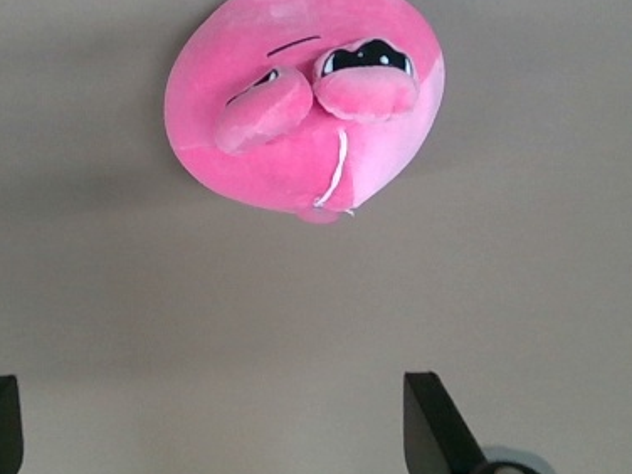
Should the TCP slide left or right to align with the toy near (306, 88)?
right
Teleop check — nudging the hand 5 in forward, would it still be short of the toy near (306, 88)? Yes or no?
yes
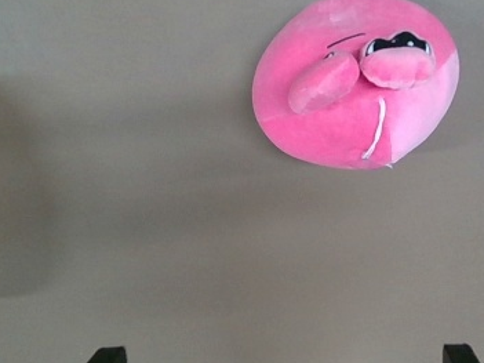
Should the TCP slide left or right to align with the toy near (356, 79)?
right
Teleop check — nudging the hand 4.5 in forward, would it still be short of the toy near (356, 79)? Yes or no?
yes
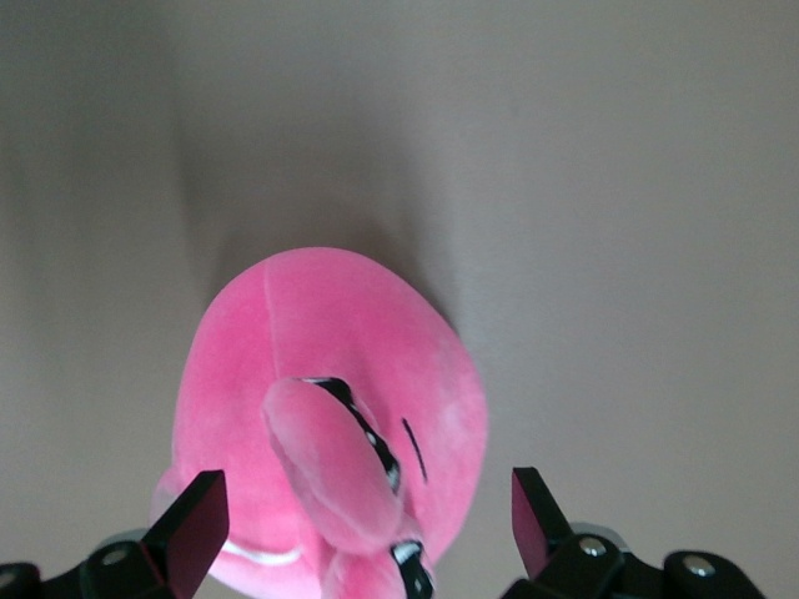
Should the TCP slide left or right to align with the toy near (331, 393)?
left
